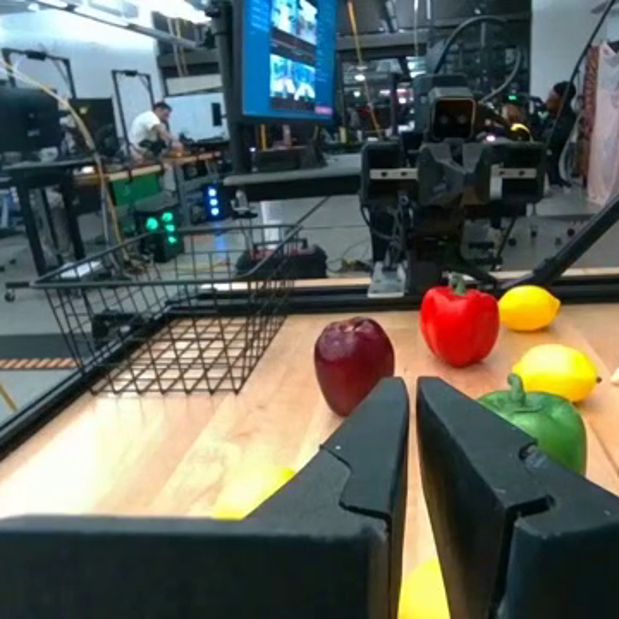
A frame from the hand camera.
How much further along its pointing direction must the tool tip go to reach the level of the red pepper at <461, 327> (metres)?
Depth-wise, along the approach, the red pepper at <461, 327> lies in front of the fingers by 0.414 m.
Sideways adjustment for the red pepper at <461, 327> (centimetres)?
The lateral offset of the red pepper at <461, 327> from the gripper fingertips is 8.8 cm to the right.
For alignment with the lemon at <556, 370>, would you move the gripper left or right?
Aligning the TCP with the lemon at <556, 370> requires a shift to the right.
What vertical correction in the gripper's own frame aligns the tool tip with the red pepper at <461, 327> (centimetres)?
The up/down move of the end effector in its own frame that lines it up with the red pepper at <461, 327> is 14.2 cm down.
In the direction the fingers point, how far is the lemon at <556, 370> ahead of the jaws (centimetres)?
The remaining forward travel before the fingers are even with the lemon at <556, 370> is 33.2 cm.
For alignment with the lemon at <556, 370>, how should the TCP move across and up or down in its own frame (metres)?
The alignment correction needed for the lemon at <556, 370> in gripper coordinates is 0.155 m to the right and 0.149 m down.
